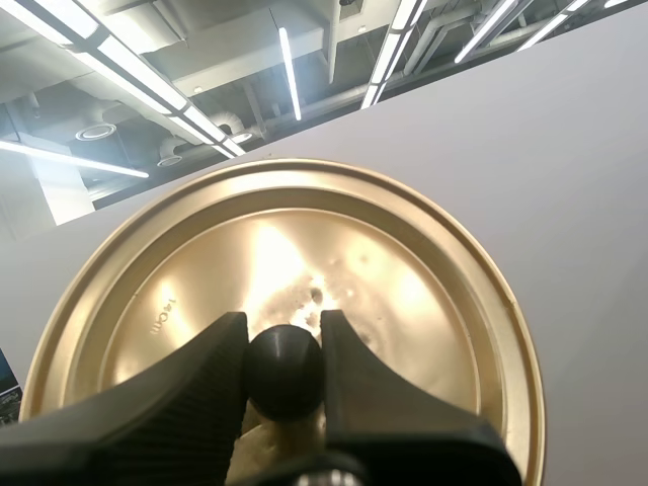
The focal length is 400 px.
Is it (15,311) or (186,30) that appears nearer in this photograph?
(15,311)

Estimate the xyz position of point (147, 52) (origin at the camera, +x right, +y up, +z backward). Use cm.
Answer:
(-124.8, 128.8, -264.6)

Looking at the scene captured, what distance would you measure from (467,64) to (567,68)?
4.46 meters

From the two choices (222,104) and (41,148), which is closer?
(41,148)

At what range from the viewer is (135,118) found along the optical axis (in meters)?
3.70

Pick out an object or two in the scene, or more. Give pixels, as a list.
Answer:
- lid (425, 305)

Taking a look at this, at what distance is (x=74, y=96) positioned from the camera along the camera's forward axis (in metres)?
3.00

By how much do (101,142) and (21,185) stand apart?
913mm

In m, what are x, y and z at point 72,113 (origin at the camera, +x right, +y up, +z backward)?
(-2.121, 1.049, -3.192)

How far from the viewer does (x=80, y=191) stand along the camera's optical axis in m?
3.86

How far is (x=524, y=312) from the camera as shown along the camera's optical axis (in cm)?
59.5

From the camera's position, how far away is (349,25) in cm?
349.7

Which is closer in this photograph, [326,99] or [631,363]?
[631,363]

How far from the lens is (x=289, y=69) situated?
144.10 inches

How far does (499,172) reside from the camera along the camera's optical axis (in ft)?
1.91

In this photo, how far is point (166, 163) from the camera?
4182 millimetres

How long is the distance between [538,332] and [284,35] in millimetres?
3187

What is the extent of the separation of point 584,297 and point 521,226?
0.15m
